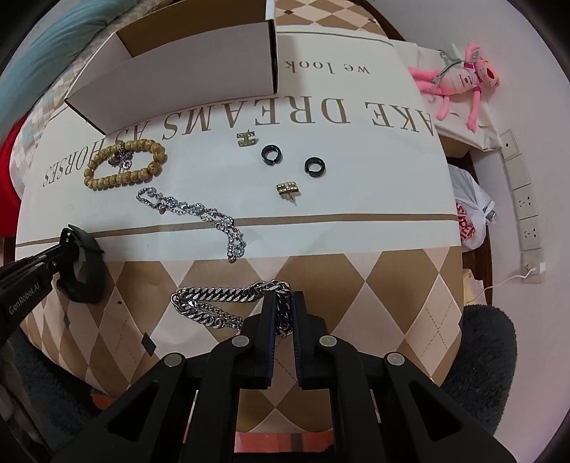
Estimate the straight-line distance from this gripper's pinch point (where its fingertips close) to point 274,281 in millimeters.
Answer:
14

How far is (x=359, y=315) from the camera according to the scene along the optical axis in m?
0.128

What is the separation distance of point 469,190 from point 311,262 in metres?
0.599

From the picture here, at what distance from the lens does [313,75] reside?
0.499 feet

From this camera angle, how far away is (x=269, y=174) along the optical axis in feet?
0.458

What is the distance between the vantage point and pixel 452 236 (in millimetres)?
133

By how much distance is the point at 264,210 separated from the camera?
13.7 centimetres

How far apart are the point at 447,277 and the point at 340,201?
101mm

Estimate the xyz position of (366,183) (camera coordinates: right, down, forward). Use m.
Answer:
(0.056, -0.040, 0.138)

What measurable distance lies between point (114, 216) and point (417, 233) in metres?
0.230

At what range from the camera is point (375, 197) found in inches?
5.39

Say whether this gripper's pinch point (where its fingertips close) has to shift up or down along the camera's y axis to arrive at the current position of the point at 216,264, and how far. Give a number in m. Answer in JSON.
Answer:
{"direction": "up", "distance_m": 0.022}

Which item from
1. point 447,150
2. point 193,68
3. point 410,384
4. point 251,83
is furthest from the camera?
point 447,150

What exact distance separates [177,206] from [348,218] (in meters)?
0.115

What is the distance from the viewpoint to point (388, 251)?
13.2 cm

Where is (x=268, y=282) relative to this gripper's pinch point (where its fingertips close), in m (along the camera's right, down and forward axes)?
(-0.010, -0.012, 0.001)

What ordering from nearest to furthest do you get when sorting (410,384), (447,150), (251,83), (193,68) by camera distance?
(410,384)
(193,68)
(251,83)
(447,150)

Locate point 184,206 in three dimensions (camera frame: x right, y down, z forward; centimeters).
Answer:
(-6.7, -2.4, 13.8)

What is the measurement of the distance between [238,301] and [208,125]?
13.1cm

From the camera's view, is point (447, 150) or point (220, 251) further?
point (447, 150)

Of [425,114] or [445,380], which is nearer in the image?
[445,380]

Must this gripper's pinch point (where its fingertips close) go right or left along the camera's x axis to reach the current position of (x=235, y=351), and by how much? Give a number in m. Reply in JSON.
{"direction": "left", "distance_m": 0.018}

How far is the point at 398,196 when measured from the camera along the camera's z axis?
0.137 meters

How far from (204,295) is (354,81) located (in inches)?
8.37

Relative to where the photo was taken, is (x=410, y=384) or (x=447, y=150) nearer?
(x=410, y=384)

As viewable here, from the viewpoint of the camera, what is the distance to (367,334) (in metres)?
0.126

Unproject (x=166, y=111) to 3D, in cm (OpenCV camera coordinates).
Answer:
(-10.2, -11.4, 14.6)
